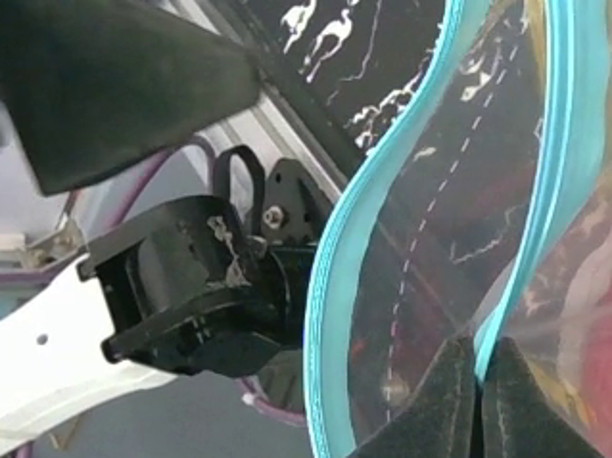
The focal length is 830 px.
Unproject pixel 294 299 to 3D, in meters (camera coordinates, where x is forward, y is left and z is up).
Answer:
(0.464, 0.004, -0.039)

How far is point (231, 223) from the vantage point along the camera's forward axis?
0.45m

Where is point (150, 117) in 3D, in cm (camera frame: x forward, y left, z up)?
(21.6, 3.6, 2.7)

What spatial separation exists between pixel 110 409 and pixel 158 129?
56.9 cm

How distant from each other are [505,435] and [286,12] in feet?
1.68

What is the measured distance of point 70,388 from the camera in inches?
16.92

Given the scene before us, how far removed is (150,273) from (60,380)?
0.07 meters

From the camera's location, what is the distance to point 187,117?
211 millimetres

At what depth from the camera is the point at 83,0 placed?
217mm

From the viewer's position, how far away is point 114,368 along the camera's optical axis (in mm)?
427

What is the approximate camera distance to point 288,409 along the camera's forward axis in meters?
0.56

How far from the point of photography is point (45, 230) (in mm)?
819

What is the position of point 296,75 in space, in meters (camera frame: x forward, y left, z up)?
(0.569, 0.004, 0.102)

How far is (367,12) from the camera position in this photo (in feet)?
1.69

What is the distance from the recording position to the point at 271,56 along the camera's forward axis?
0.59 metres
